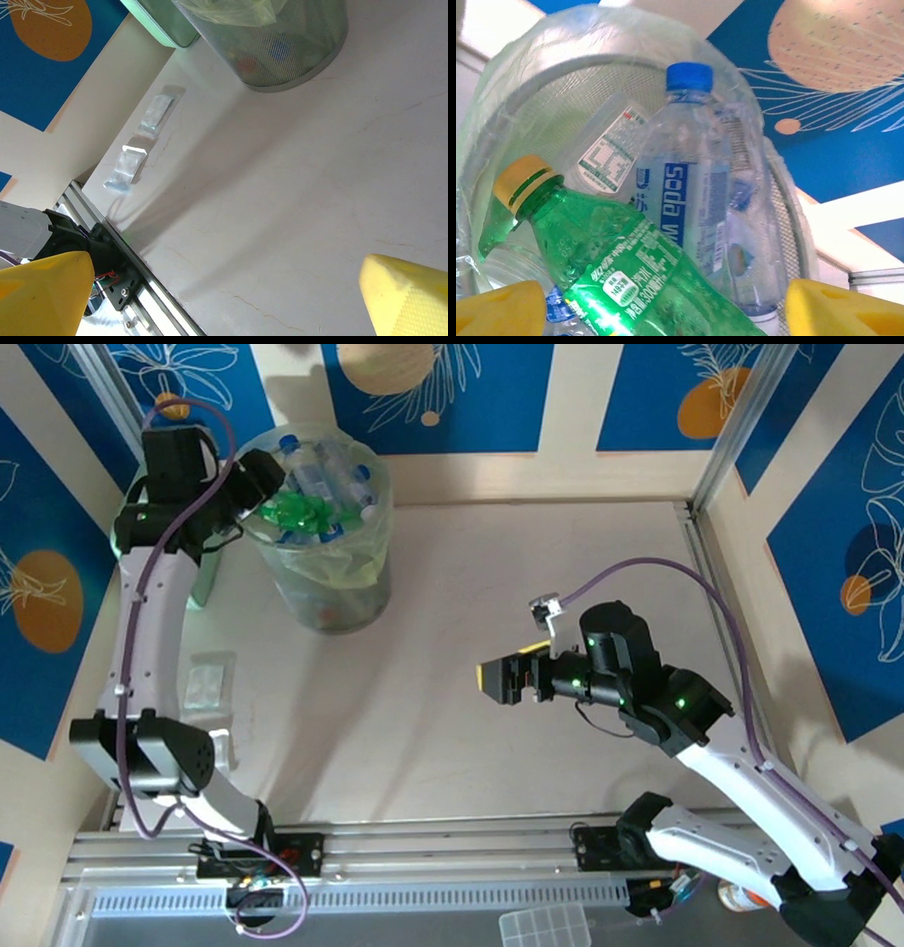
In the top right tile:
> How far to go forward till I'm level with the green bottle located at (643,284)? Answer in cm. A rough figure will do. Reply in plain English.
In the pointing direction, the distance still to close between the jaws and the green bottle located at (643,284) is 3 centimetres.
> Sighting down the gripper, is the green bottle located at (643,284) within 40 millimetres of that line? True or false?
True
